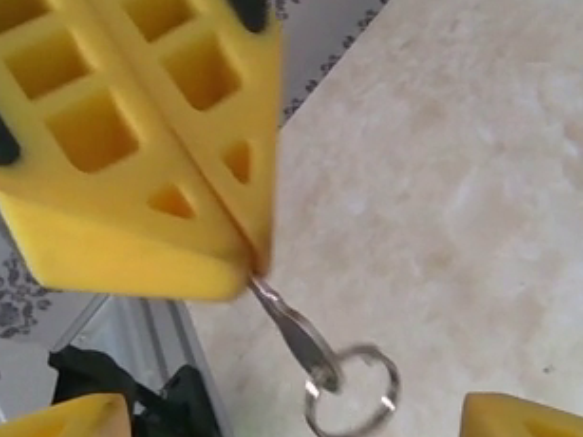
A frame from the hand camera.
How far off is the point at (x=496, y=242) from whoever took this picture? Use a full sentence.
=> The point at (x=496, y=242) lies at roughly 45.4 centimetres from the camera.
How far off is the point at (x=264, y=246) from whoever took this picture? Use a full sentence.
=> The point at (x=264, y=246) lies at roughly 10.9 centimetres from the camera.
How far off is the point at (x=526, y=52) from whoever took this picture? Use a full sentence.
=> The point at (x=526, y=52) lies at roughly 51.2 centimetres from the camera.
